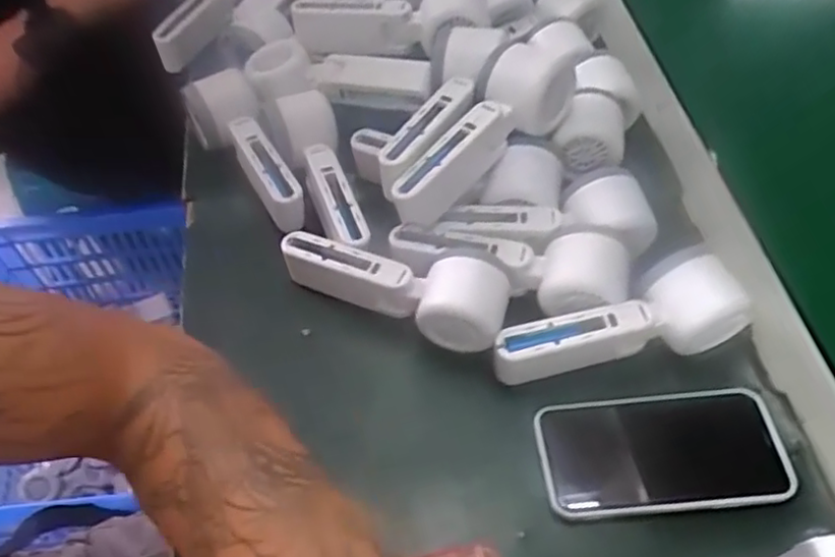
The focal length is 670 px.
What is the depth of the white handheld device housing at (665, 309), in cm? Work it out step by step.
Edge pixels: (505, 384), (737, 280)
Physical span ≈ 16.8 cm
Apparent span = √((737 - 505)² + (384 - 280)²) = 254 px
Depth = focal length × physical span / apparent span = 670 × 16.8 / 254 = 44.3 cm
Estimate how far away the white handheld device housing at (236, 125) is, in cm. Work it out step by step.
Edge pixels: (207, 76), (286, 232)
Physical span ≈ 14.2 cm
Apparent span = √((286 - 207)² + (232 - 76)²) = 175 px
Depth = focal length × physical span / apparent span = 670 × 14.2 / 175 = 54.4 cm
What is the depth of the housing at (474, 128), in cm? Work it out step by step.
Edge pixels: (557, 56), (415, 226)
Physical span ≈ 16.0 cm
Apparent span = √((557 - 415)² + (226 - 56)²) = 222 px
Depth = focal length × physical span / apparent span = 670 × 16.0 / 222 = 48.3 cm
